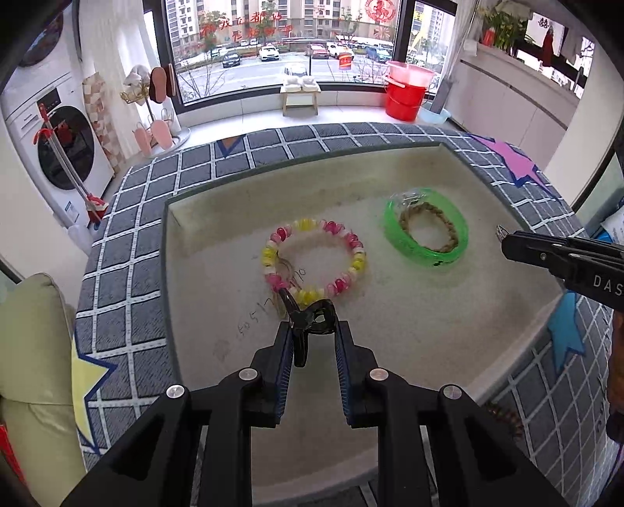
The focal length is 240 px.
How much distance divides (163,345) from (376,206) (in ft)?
0.656

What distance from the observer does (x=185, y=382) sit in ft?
0.325

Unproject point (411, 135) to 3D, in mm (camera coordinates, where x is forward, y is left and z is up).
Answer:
(290, -140, 190)

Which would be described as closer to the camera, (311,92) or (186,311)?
(186,311)

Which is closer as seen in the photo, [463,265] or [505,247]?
[505,247]

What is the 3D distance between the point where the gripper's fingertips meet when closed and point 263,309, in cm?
3.7

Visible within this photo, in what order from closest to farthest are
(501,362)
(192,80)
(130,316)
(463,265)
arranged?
(501,362) → (130,316) → (463,265) → (192,80)

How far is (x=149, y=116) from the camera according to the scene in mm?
1099

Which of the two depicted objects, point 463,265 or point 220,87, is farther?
point 220,87

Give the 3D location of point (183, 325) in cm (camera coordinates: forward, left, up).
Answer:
(12.7, 7.9, -3.5)

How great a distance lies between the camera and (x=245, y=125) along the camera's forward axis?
1.385 m

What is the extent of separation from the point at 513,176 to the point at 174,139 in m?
1.817

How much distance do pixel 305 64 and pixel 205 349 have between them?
1974 millimetres

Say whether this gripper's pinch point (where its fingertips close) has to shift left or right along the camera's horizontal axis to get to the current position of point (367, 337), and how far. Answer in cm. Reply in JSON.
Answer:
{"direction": "right", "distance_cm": 3.3}

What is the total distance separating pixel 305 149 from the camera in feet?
0.823

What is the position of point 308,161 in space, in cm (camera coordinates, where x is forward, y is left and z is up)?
(18.9, 0.5, 8.9)

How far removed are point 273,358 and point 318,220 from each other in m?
0.122

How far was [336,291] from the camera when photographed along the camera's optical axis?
5.95 inches

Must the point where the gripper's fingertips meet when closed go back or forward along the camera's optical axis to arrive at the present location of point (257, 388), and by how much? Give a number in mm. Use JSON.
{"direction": "back", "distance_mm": 56}

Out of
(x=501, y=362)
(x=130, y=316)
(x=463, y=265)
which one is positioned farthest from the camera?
(x=463, y=265)

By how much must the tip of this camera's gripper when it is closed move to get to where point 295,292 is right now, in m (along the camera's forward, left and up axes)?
(0.015, 0.011, 0.019)

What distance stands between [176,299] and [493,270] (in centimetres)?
24.8

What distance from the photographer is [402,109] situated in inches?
56.23

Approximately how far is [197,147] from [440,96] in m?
2.079

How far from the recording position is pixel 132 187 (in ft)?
0.723

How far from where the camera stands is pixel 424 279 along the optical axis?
0.533 ft

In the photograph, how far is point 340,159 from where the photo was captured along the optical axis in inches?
7.71
